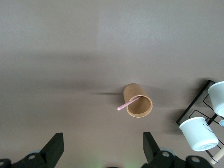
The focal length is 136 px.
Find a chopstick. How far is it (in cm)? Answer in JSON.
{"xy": [128, 103], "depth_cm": 41.1}
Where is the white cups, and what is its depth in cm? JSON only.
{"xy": [199, 133], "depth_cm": 44.2}
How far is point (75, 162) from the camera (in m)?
0.653
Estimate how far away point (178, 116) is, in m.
0.587
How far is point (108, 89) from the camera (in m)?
0.544
